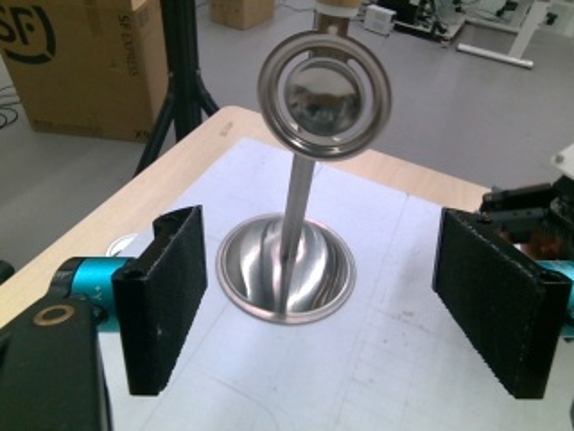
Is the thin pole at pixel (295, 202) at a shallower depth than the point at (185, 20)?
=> yes
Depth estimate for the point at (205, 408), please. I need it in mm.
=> about 307 mm
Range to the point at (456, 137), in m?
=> about 1.926 m
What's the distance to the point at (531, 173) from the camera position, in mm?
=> about 1769 mm
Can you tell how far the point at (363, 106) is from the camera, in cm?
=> about 27.0 cm
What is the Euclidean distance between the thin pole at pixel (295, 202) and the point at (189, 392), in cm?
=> about 18.2 cm
